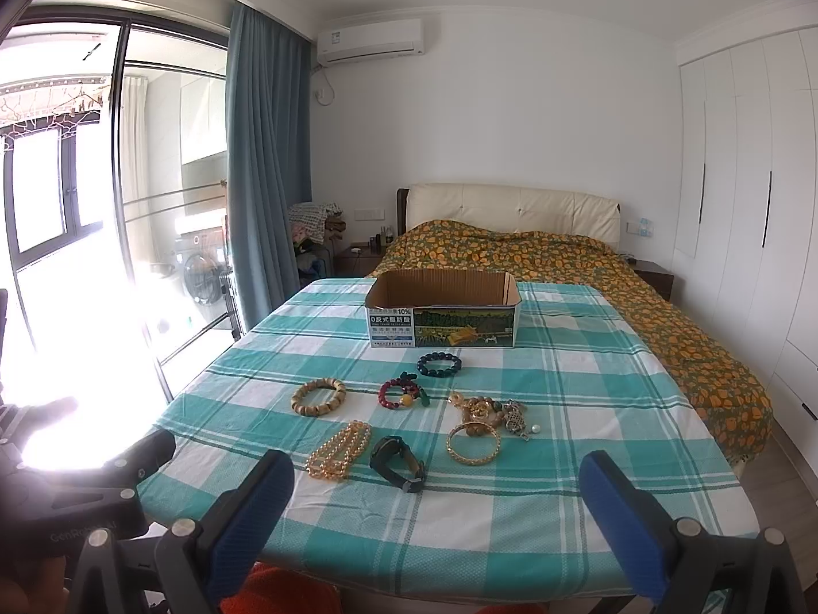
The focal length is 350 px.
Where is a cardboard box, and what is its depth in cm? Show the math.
Location: (481, 307)
Opposite edges: (366, 308), (519, 308)
Span in the image = 519 - 366 = 153 px
Actual span ~ 27.6 cm
Depth = focal length * actual span / span in the image = 350 * 27.6 / 153 = 63.1 cm
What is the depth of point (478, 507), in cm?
34.7
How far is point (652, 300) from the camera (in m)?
1.683
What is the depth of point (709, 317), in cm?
202.2
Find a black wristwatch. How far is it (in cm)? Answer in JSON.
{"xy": [388, 447], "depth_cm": 39.2}
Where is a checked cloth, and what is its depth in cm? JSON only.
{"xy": [506, 530], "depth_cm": 31.6}
